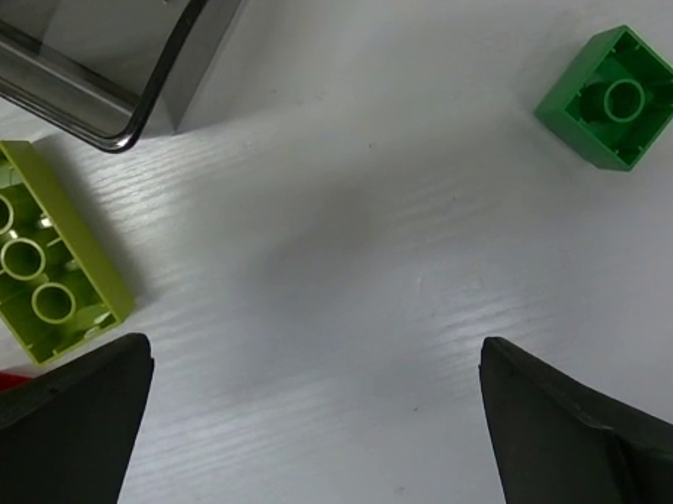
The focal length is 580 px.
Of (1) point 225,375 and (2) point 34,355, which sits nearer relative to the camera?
(2) point 34,355

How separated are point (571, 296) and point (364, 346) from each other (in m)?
0.079

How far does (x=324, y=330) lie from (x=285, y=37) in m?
0.100

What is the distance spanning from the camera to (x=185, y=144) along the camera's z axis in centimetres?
19.1

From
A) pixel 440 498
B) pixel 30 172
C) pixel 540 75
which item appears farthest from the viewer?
pixel 440 498

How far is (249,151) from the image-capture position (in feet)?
0.634

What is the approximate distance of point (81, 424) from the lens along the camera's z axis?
109 millimetres

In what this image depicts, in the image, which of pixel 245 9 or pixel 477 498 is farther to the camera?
pixel 477 498

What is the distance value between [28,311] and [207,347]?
59mm

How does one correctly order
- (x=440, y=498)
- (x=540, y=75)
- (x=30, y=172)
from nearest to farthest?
1. (x=30, y=172)
2. (x=540, y=75)
3. (x=440, y=498)

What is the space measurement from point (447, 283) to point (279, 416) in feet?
0.260

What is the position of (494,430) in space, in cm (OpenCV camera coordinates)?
(3.8, 4.3, 13.6)

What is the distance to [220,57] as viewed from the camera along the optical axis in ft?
0.615

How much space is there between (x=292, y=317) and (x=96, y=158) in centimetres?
8.5

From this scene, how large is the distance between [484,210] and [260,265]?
0.266 ft

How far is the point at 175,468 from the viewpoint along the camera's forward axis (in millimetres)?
213

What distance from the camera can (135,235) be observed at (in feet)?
0.640

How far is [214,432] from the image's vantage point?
211mm

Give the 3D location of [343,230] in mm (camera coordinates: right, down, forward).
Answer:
(2, -7, 201)

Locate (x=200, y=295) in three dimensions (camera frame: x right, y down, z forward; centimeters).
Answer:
(-4.8, 1.5, 20.1)

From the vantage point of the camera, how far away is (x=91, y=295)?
7.42 inches

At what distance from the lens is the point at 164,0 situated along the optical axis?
182mm

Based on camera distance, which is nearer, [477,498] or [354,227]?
[354,227]
